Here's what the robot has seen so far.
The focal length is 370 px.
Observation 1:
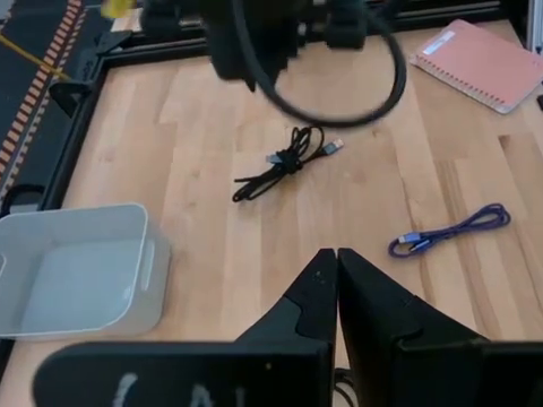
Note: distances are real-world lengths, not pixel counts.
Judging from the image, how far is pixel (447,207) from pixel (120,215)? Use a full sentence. A straight line from pixel (447,207) to pixel (120,215) would be 403 millimeters long.
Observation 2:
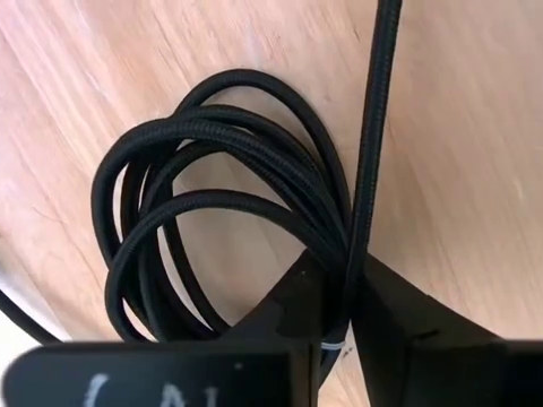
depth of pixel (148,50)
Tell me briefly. Measured from the camera, pixel (148,50) is 109 millimeters away.
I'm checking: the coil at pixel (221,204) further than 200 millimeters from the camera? No.
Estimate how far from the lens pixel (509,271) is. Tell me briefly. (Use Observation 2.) The z-distance from the camera to pixel (509,271) is 98 millimeters.
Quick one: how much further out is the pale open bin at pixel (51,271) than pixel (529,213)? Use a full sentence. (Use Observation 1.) The pale open bin at pixel (51,271) is farther from the camera than pixel (529,213) by 74 millimeters.
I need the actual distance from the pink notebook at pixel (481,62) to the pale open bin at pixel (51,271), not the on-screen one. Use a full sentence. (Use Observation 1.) The distance from the pink notebook at pixel (481,62) to the pale open bin at pixel (51,271) is 695 millimeters.
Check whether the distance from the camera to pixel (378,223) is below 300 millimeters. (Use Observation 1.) No.
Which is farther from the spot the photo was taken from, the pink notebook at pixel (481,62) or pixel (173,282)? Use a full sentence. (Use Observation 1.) Measured from the camera, the farther of the pink notebook at pixel (481,62) and pixel (173,282) is the pink notebook at pixel (481,62).
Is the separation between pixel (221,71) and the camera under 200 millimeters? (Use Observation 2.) Yes.
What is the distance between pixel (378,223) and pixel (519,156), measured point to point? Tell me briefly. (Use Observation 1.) The distance separating pixel (378,223) and pixel (519,156) is roughly 220 millimeters.
